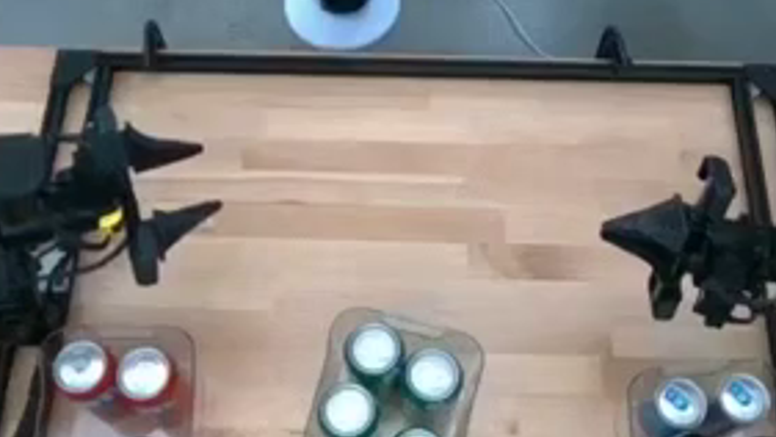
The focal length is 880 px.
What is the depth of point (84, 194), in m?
0.797
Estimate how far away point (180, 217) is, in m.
0.845
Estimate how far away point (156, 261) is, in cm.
80.2
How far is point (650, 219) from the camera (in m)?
0.850
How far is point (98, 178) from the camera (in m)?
0.777
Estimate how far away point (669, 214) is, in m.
0.852
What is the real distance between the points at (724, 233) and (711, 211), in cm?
5.6
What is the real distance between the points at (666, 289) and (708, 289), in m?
0.106
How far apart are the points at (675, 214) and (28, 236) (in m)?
0.605
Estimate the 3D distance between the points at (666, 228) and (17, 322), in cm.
67.6
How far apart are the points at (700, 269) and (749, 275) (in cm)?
4.8
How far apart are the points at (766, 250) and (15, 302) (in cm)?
75.5
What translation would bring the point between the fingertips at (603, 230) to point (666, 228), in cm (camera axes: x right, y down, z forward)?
5.5, -0.3, -2.3
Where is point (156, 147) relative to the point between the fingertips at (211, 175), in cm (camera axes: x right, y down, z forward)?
-5.3, -2.7, -1.1
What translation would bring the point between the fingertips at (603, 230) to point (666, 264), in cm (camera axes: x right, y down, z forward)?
5.9, 3.2, -0.8
